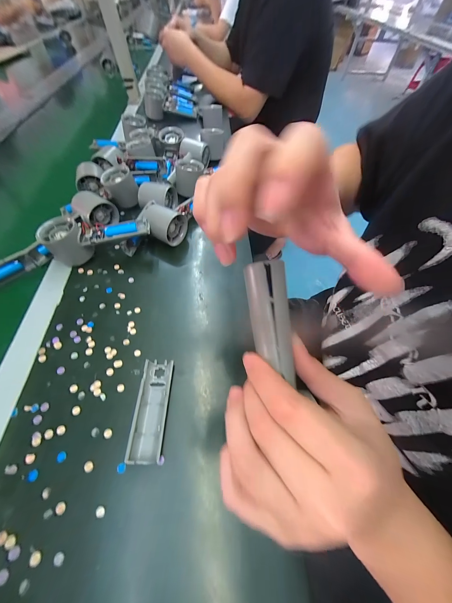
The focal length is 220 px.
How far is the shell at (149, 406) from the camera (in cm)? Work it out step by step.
Edges: (159, 363), (141, 465)
Actual size ≈ 11.7 cm
Size in the image = √((159 − 141)² + (465 − 363)²) = 104 px
Distance from the camera = focal length × actual size ÷ size in the image = 220 × 11.7 ÷ 104 = 24.8 cm
